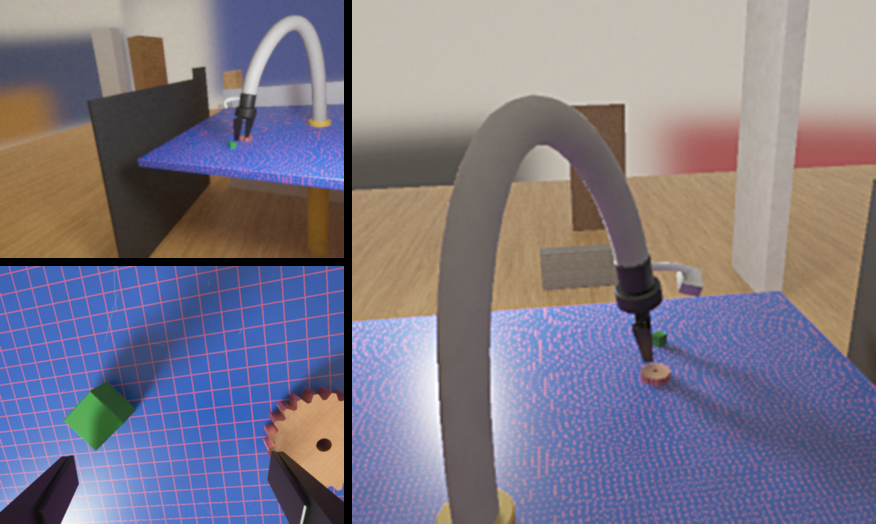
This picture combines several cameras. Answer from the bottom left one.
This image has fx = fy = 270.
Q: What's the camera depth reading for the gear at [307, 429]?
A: 12.7 cm
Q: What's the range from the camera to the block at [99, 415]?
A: 13.1 cm
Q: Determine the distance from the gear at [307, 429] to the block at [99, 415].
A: 10.0 cm
